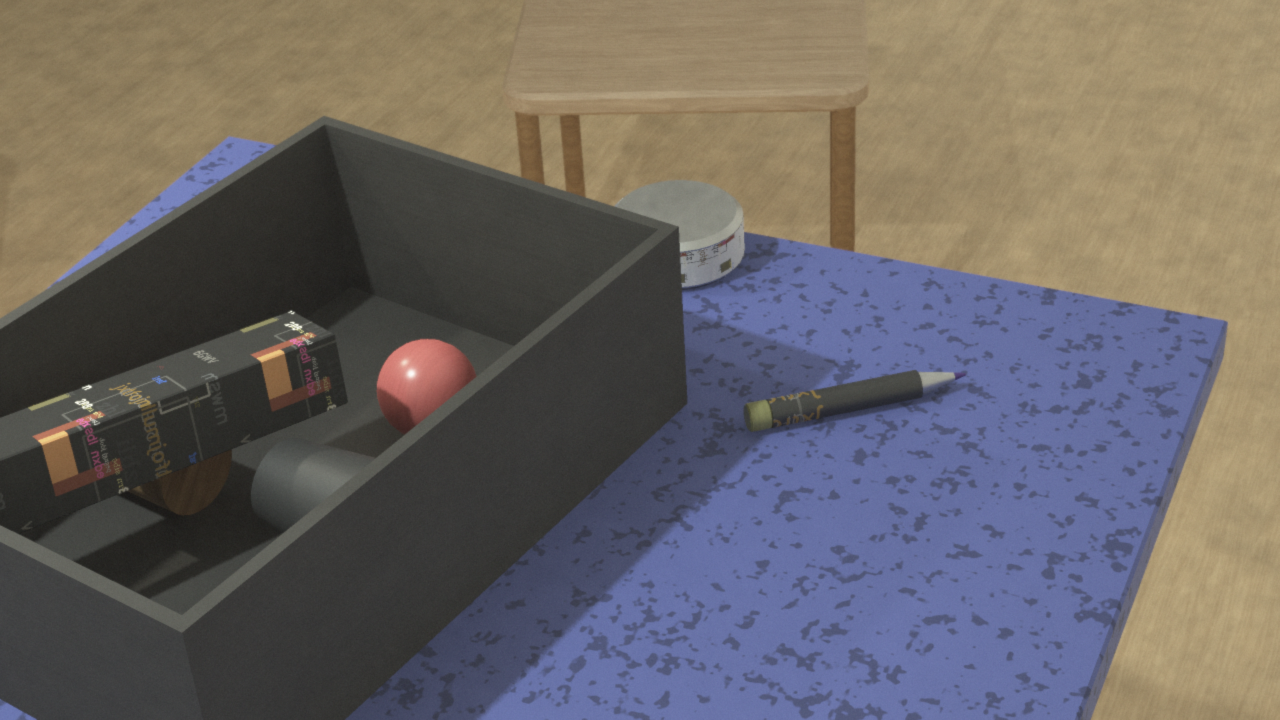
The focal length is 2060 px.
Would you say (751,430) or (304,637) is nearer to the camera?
(304,637)

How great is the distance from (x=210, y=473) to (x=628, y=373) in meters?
0.236

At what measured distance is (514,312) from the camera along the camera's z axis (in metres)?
1.230

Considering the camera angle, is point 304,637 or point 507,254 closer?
point 304,637

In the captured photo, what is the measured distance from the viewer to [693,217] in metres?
1.296

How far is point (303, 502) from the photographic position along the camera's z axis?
1051 millimetres

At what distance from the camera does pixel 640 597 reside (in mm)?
1059

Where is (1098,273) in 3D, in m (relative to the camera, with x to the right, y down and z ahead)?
(0.645, -0.122, 2.901)

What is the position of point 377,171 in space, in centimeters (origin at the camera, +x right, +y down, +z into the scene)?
(-15.8, -11.3, 123.8)

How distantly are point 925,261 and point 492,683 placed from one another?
201.8 cm

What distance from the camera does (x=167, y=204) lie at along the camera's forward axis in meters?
1.415

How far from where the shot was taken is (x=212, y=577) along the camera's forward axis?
108.5 cm

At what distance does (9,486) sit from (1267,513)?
5.896ft

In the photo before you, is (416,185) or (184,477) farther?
(416,185)

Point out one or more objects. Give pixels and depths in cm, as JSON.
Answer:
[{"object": "marker", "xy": [843, 398], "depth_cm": 116.8}]

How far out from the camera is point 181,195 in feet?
4.672

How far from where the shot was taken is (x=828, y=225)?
3044 mm

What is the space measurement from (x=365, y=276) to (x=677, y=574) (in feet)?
1.110
